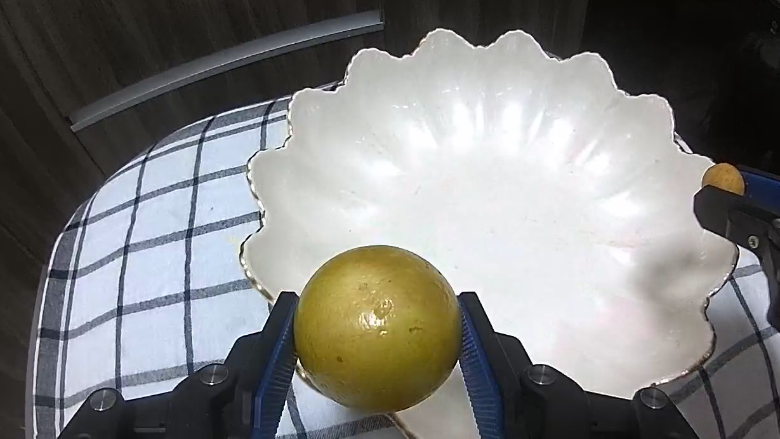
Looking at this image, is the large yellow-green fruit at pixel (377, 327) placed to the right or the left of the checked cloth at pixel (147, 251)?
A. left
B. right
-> B. right
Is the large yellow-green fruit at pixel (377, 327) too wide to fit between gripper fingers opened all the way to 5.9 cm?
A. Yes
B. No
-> B. No
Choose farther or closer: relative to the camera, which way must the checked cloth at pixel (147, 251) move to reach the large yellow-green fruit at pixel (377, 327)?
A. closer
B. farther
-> A. closer
